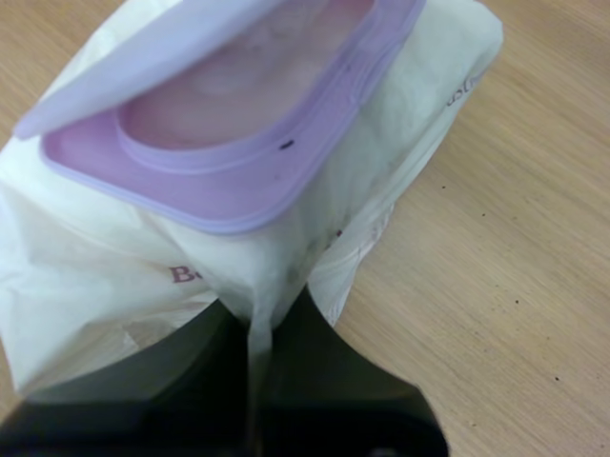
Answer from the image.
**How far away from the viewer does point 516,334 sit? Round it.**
Roughly 16 cm from the viewpoint.

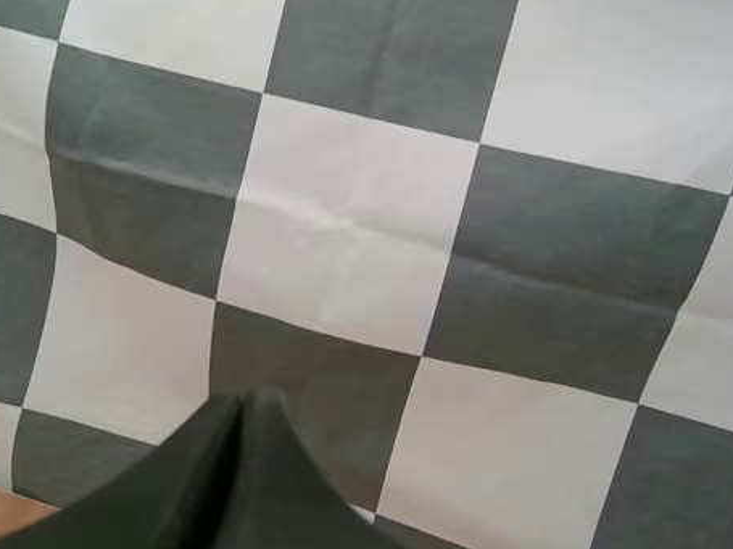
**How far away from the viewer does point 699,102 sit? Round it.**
Roughly 40 cm from the viewpoint.

